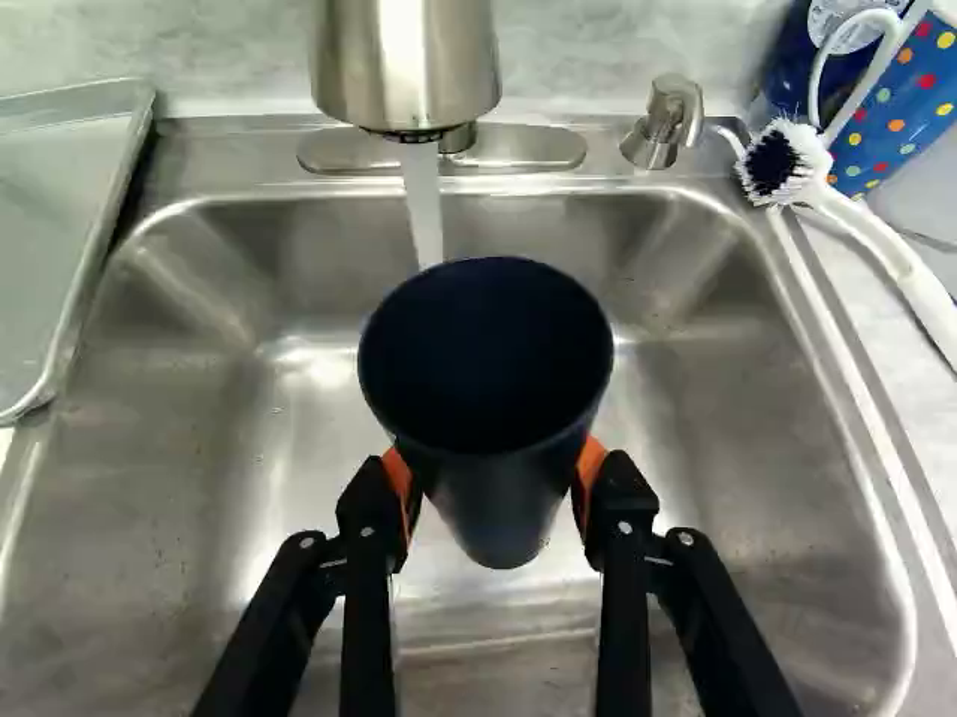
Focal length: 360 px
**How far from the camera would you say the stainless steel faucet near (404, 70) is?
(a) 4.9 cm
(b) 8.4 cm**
(b)

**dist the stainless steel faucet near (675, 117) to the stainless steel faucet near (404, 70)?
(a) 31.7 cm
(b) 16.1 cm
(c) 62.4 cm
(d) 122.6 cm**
(a)

